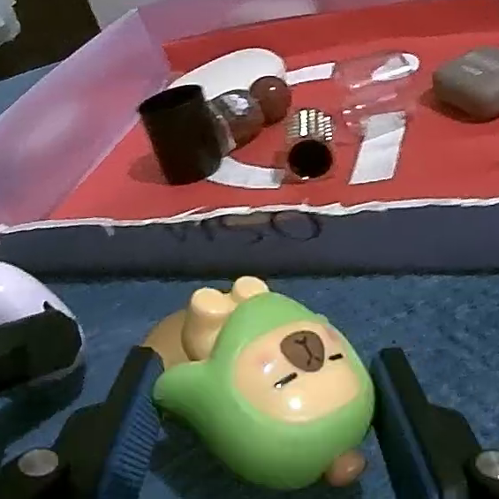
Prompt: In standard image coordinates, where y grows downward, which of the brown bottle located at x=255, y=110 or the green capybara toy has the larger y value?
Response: The green capybara toy.

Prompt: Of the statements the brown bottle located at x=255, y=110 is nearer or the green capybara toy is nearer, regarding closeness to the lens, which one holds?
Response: The green capybara toy is nearer.

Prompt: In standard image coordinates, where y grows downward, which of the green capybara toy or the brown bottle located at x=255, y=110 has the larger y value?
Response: The green capybara toy.

